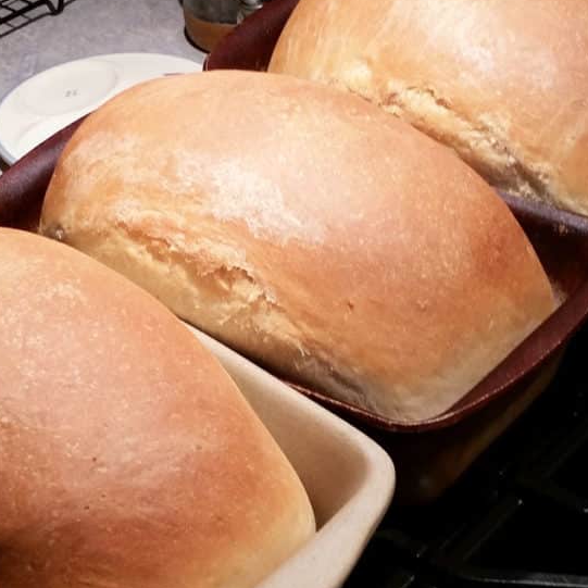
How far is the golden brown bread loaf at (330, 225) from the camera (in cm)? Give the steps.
Endpoints: (94, 112), (514, 348)
True span: about 28.0 cm
Span in pixels = sqrt((514 - 94)^2 + (348 - 112)^2) = 482 px
Focal length: about 1080 px
Distance = focal length * true span / span in pixels = 1080 * 28.0 / 482 = 62.7 cm
